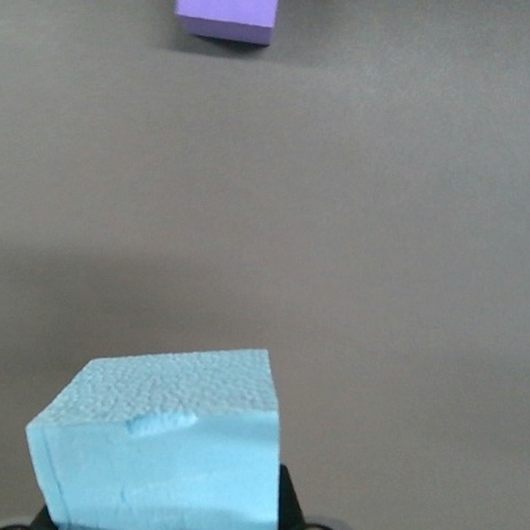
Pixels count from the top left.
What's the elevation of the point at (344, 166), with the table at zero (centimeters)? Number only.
0.0
